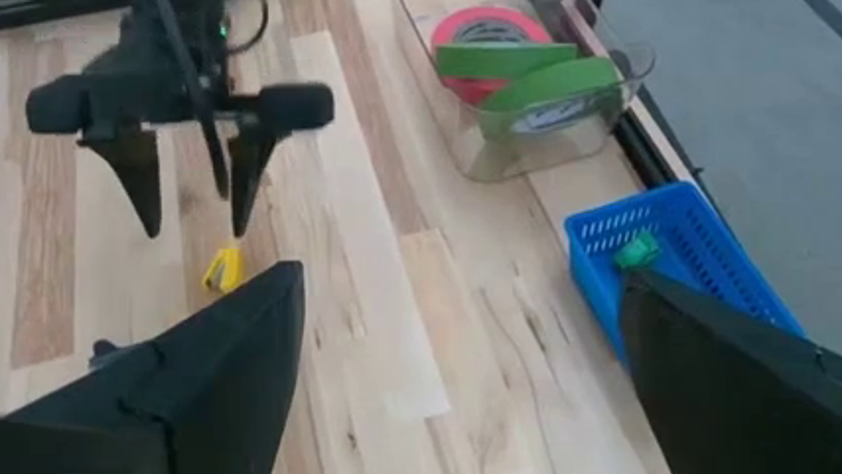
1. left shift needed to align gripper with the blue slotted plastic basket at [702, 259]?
no
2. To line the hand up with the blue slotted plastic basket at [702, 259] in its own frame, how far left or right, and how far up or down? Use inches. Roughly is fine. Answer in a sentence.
Aligning the claw with the blue slotted plastic basket at [702, 259] in the end effector's frame takes 9 in right and 7 in down.
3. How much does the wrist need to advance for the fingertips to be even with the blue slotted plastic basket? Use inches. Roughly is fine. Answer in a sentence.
The axial distance from the jaws to the blue slotted plastic basket is 14 in.
